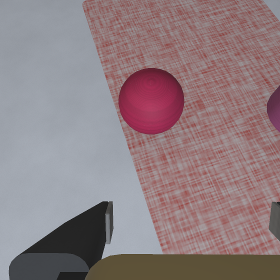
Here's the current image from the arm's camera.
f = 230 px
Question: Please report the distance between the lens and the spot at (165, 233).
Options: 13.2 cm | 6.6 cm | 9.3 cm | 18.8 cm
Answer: 18.8 cm

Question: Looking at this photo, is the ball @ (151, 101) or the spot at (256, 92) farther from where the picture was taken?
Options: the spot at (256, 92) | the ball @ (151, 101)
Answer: the spot at (256, 92)

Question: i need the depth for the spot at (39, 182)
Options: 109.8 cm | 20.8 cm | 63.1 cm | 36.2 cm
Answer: 20.8 cm

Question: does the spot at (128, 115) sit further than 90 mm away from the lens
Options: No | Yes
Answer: Yes

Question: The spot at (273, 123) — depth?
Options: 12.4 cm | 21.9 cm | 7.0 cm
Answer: 21.9 cm

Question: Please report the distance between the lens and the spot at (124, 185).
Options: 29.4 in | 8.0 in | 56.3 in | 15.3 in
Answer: 8.0 in

